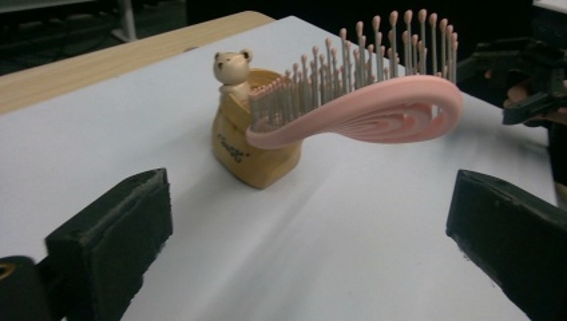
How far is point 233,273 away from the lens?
0.207 m

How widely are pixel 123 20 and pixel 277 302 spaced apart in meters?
1.839

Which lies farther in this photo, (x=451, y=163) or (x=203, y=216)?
(x=451, y=163)

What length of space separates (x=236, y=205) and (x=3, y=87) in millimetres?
295

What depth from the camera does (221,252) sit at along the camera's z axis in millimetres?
216

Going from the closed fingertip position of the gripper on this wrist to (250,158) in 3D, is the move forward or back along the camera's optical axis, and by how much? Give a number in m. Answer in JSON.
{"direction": "forward", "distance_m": 0.124}

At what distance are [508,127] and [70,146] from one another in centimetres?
57.4

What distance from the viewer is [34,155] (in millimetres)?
238

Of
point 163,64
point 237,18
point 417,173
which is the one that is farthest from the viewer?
point 237,18

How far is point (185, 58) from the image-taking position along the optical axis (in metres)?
0.392

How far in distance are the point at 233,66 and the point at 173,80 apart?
0.557 feet

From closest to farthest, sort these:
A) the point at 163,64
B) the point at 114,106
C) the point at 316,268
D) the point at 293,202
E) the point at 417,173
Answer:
the point at 316,268 < the point at 293,202 < the point at 114,106 < the point at 417,173 < the point at 163,64

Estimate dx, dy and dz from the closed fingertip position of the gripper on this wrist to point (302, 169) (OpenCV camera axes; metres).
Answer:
(0.010, 0.001, 0.180)

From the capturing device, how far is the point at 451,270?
0.247m

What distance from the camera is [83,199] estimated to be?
221mm

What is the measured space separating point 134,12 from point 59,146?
2128mm

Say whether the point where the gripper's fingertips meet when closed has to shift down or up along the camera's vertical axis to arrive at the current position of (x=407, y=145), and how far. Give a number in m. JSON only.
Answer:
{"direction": "up", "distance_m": 0.027}

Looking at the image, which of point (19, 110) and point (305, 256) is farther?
point (19, 110)

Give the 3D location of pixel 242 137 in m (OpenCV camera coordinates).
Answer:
(-0.032, -0.018, 0.227)

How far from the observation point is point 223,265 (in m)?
0.209

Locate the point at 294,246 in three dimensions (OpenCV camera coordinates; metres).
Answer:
(0.009, 0.069, 0.232)

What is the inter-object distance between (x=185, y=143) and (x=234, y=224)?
10.1cm

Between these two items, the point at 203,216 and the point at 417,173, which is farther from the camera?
the point at 417,173

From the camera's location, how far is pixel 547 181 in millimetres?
372

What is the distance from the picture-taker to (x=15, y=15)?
1498 millimetres

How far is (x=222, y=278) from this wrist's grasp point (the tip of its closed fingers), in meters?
0.128

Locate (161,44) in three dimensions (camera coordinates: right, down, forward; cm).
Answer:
(-18.9, -17.9, 44.6)
